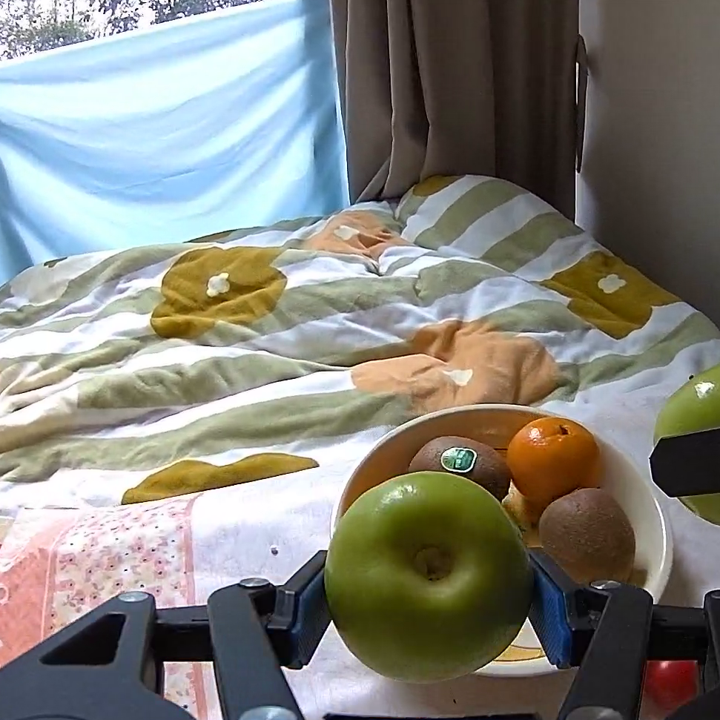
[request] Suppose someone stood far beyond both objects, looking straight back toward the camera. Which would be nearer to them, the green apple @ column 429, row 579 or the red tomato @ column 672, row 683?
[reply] the red tomato
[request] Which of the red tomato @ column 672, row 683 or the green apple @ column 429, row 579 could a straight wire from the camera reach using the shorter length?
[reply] the green apple
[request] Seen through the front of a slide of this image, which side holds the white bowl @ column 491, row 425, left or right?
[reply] right
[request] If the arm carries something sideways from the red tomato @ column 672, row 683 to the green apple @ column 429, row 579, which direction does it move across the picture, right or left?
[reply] left
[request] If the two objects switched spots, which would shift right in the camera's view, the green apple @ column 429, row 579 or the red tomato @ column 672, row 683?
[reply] the green apple
